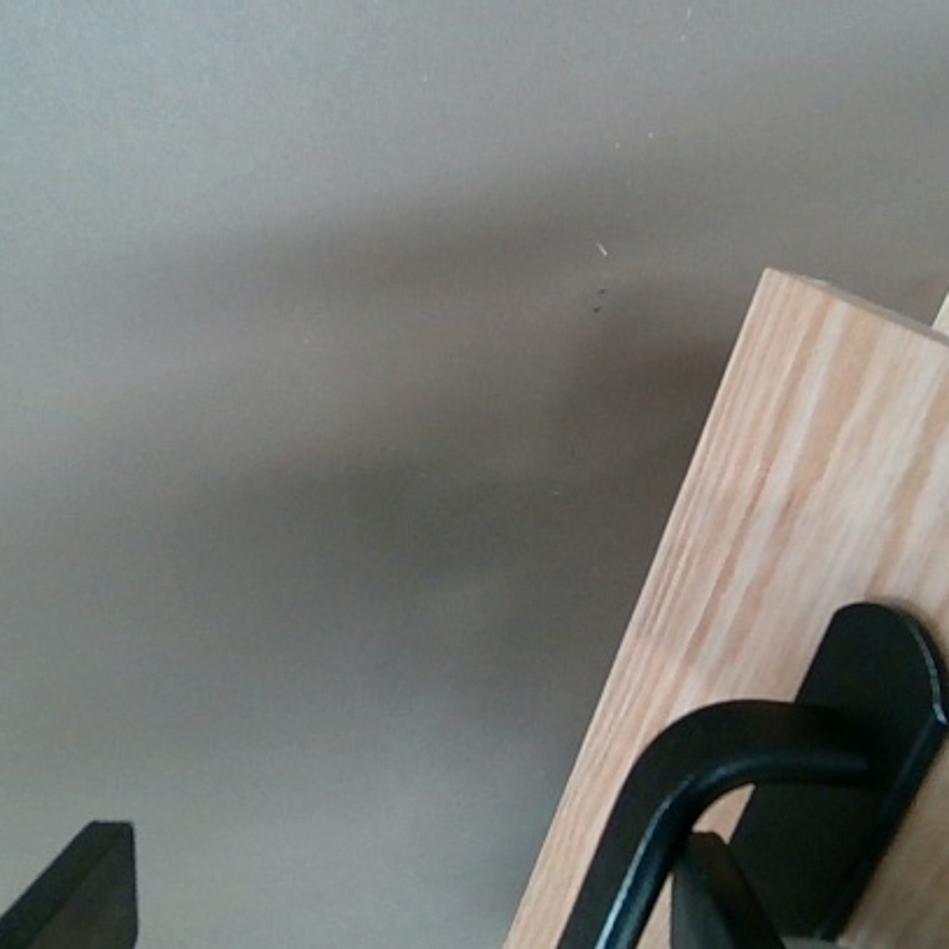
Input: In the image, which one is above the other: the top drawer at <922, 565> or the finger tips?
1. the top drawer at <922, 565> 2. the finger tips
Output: 1
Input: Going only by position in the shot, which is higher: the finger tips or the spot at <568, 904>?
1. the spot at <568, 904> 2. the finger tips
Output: 2
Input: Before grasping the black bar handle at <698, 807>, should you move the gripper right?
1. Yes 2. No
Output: 1
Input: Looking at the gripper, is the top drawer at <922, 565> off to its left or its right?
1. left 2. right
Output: 2
